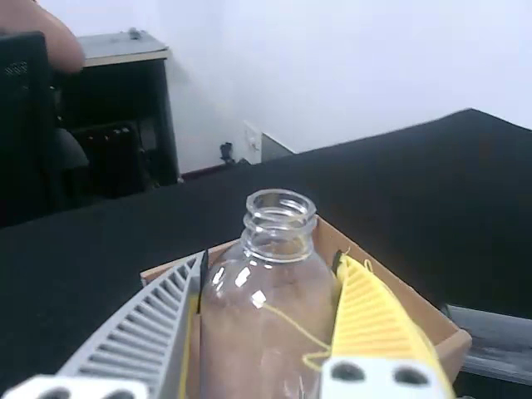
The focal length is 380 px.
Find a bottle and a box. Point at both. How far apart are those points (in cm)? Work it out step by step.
Bottle: pixel (270, 290), depth ≈ 10.7 cm
Box: pixel (451, 341), depth ≈ 22.1 cm
Offset in the image plane ≈ 12.4 cm
Depth offset = 22.1 - 10.7 = 11.4 cm
Straight-line distance = √(offset in the image plane² + depth offset²) = √(12.4² + 11.4²) = 16.8 cm
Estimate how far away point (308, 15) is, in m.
1.073
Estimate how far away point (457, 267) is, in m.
0.361
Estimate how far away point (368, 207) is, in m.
0.465
